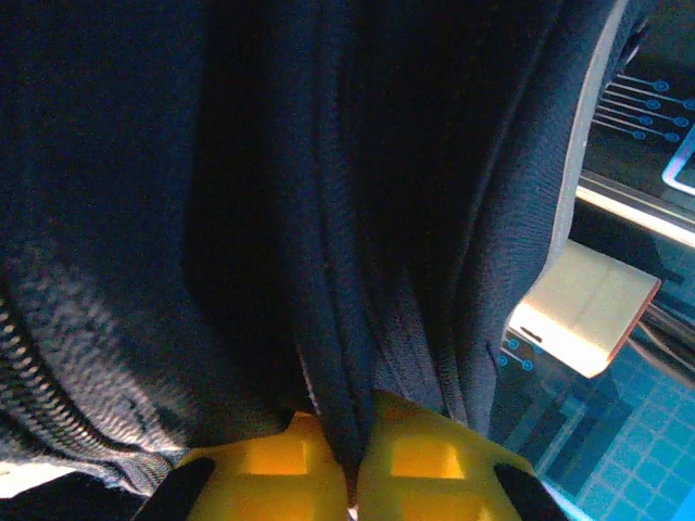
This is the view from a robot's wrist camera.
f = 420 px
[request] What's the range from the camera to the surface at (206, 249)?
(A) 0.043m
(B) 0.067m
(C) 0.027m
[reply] (B)
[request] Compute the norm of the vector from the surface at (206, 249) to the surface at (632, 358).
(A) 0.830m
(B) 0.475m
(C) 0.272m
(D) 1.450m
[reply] (A)
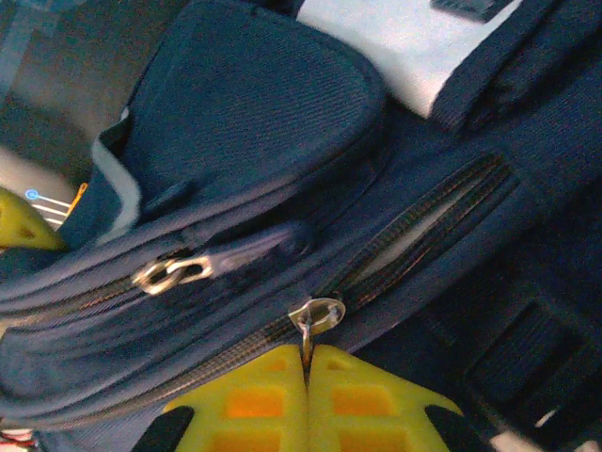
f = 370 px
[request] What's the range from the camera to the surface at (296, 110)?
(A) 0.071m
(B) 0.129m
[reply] (B)
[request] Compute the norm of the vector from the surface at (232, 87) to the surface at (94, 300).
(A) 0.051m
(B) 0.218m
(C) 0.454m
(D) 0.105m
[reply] (D)
